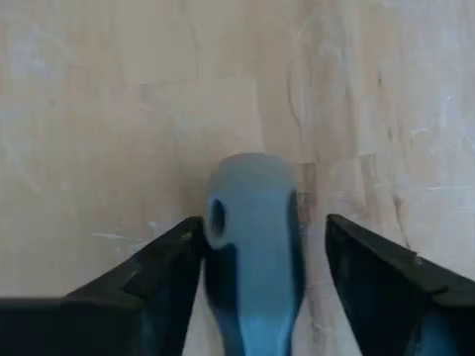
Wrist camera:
**Is the handle at x=252, y=246 left or right of the gripper, and by how much? (in centimetres) Just the number. Use signs: + is right.**
-0.5

